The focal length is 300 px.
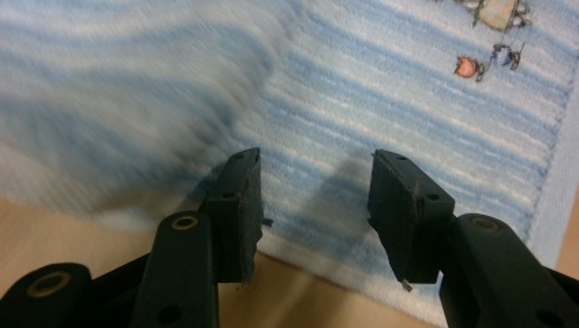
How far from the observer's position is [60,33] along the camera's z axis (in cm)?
11.9

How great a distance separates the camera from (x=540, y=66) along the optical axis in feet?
0.418

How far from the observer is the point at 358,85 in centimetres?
12.2

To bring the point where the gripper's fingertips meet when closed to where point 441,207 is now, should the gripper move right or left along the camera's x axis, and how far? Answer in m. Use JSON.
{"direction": "right", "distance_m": 0.026}

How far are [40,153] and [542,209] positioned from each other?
0.650 feet

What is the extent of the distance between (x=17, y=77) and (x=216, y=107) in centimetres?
7.9

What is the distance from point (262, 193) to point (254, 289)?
3.5cm

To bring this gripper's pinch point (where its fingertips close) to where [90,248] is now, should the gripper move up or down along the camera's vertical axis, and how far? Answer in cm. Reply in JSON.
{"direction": "down", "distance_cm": 2.0}

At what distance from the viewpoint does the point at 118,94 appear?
0.117m

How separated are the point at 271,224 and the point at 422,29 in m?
0.104

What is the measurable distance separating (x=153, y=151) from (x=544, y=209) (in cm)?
15.6

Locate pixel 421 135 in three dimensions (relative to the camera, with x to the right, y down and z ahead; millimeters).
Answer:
(54, -12, 120)

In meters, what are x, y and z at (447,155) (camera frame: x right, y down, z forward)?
(0.064, -0.004, 0.120)

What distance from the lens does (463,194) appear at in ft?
0.385

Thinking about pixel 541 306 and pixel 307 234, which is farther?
pixel 307 234

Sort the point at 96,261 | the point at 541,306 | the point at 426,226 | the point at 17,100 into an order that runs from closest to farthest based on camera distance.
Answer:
the point at 541,306 < the point at 426,226 < the point at 96,261 < the point at 17,100

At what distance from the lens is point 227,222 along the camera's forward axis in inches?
2.84

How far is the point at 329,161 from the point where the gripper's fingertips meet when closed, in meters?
0.011

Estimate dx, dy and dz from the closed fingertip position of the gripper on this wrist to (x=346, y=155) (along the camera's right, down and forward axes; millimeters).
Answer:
(13, -11, 4)

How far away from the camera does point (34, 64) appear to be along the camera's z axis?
0.117 m

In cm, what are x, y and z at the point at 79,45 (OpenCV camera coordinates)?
(-8.5, -4.8, 12.0)

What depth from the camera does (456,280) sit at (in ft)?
0.216

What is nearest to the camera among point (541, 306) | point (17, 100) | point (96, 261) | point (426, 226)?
point (541, 306)

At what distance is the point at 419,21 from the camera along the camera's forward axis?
12.7 cm

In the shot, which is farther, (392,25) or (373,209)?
(392,25)

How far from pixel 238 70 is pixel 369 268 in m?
0.093

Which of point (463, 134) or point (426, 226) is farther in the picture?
point (463, 134)
